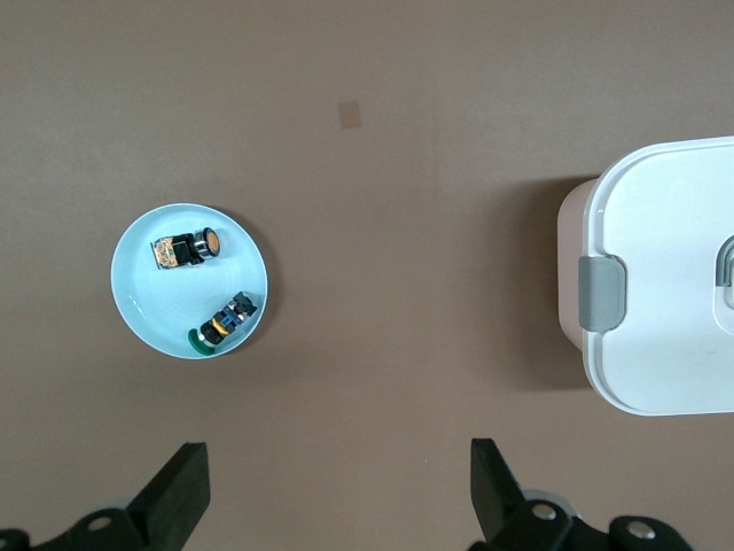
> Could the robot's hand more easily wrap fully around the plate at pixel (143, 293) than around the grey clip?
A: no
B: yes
A: no
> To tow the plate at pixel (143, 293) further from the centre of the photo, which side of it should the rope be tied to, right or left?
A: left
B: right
A: left
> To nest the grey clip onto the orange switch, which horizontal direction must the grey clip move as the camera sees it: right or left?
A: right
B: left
B: left
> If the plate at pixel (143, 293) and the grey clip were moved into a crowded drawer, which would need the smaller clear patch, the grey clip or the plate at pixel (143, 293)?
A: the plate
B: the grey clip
B: the grey clip
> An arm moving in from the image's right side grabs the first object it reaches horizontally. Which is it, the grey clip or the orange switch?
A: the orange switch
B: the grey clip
B: the grey clip
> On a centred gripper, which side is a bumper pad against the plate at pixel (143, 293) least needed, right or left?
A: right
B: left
A: right
